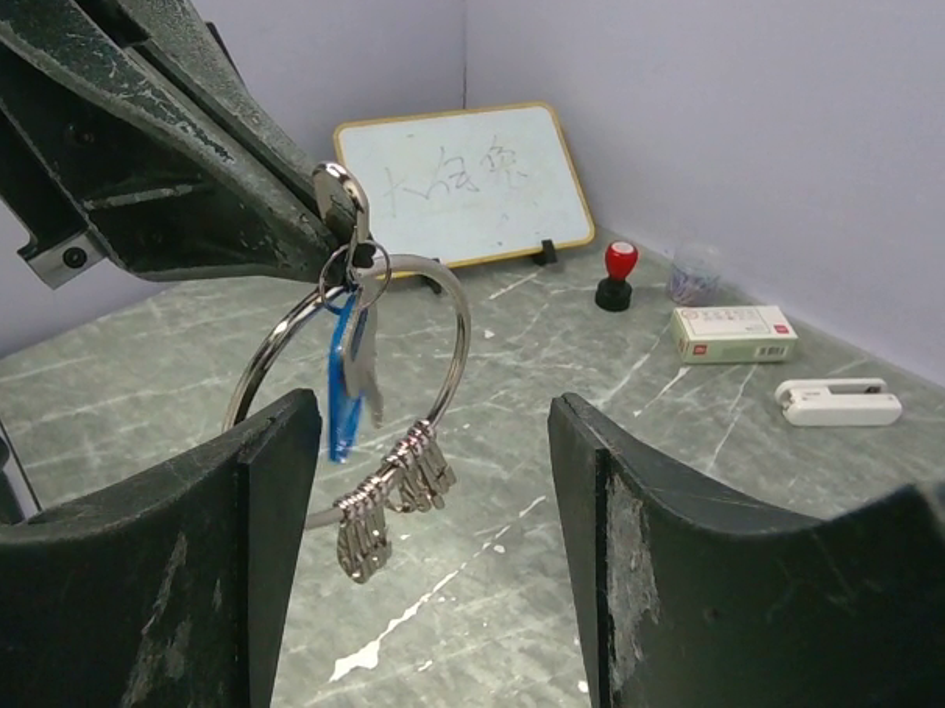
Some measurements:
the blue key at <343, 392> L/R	left
